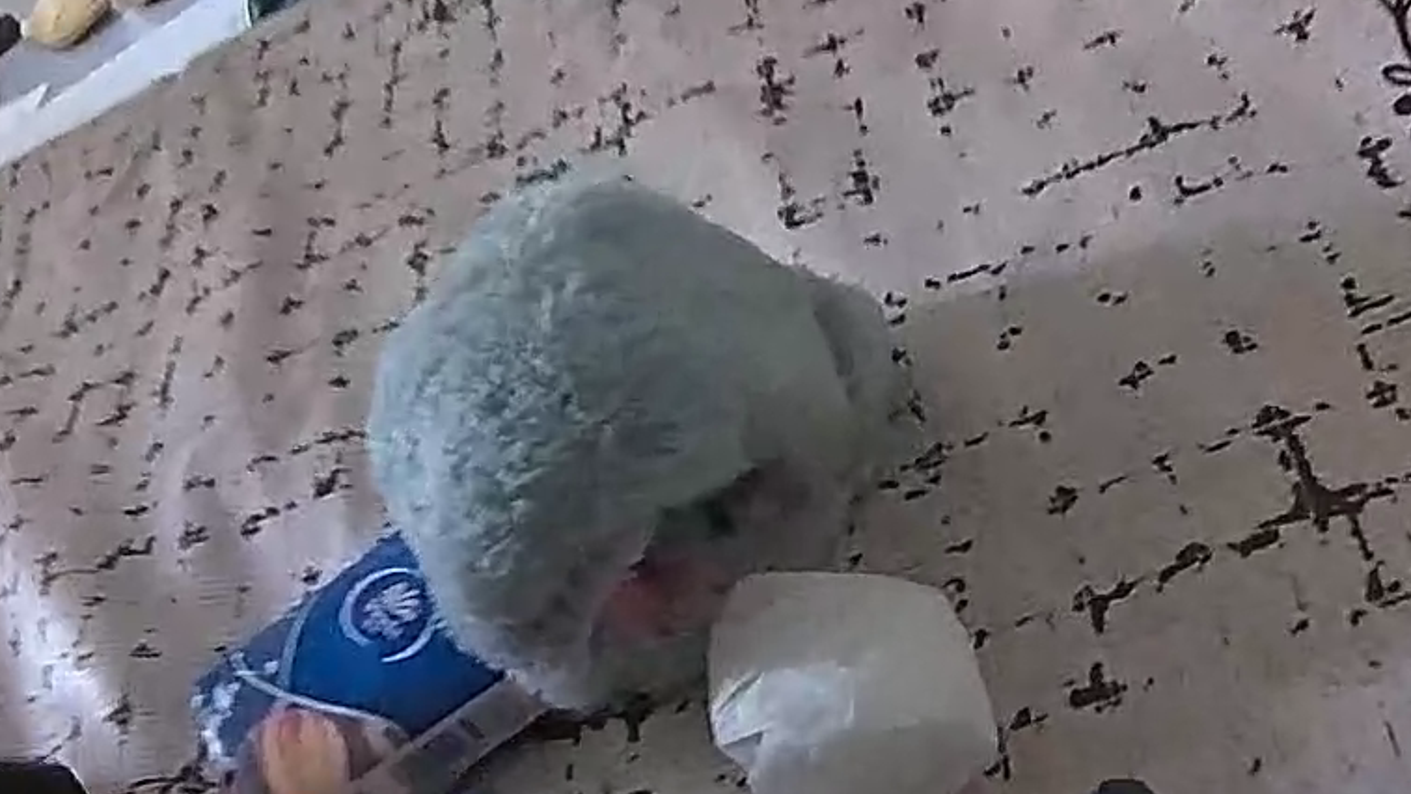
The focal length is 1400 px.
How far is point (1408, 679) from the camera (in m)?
0.21
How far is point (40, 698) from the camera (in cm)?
32.4
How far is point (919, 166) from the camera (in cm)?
32.3
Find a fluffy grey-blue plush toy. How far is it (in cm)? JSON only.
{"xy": [617, 409], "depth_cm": 22.0}
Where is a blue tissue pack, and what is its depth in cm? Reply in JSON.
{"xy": [349, 712], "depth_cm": 25.8}
